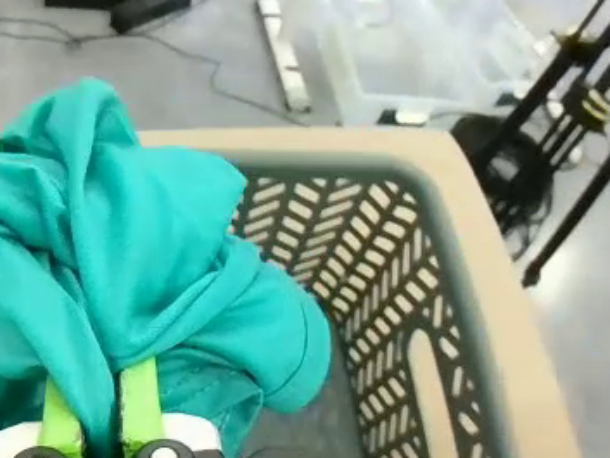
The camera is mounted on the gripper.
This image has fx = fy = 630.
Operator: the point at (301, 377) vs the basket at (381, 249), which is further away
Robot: basket at (381, 249)
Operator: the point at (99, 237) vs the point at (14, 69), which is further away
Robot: point at (14, 69)
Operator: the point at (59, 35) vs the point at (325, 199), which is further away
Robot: point at (59, 35)
